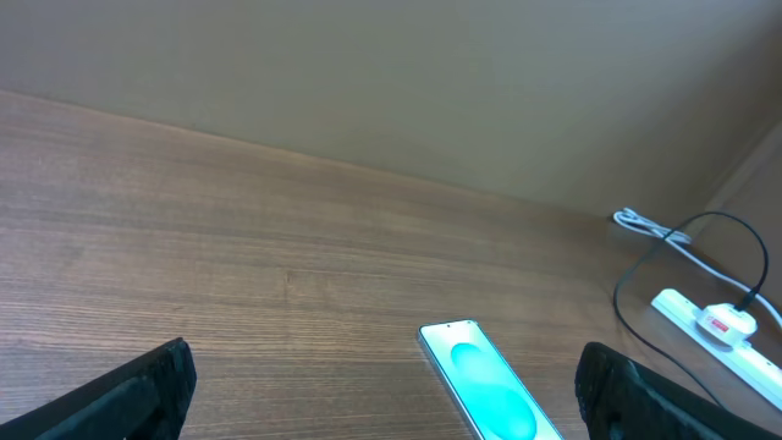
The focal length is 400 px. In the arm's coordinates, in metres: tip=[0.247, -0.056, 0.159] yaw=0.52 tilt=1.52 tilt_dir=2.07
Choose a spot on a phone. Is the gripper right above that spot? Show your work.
Phone: at (504, 414)
Spot straight below the gripper: below the image
Gap right in the image ≈ 0.153 m
Gap up in the image ≈ 0.128 m
Image right, in the arm's axes = (cos(yaw), sin(yaw)) = (cos(0.52), sin(0.52)) = (0.868, 0.497)
Image up, in the arm's axes = (-sin(yaw), cos(yaw)) = (-0.497, 0.868)
Move = gap right × image right + gap up × image up = 0.153 × (0.868, 0.497) + 0.128 × (-0.497, 0.868) = (0.069, 0.187) m
Goal = tip + move = (0.247, -0.056) + (0.069, 0.187) = (0.316, 0.131) m
Distance to move = √(0.069² + 0.187²) = 0.199 m
Lined up (within 0.02 m)? 0.199 ≥ 0.02, so no
